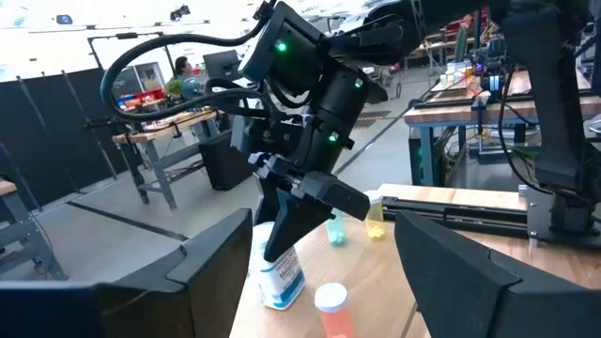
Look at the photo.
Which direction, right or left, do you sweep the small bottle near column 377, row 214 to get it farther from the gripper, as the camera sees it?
right
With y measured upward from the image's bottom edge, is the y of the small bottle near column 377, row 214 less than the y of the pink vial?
no
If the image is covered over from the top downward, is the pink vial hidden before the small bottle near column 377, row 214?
no
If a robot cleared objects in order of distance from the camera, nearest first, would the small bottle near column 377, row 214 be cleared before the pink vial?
no
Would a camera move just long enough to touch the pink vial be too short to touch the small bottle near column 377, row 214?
yes
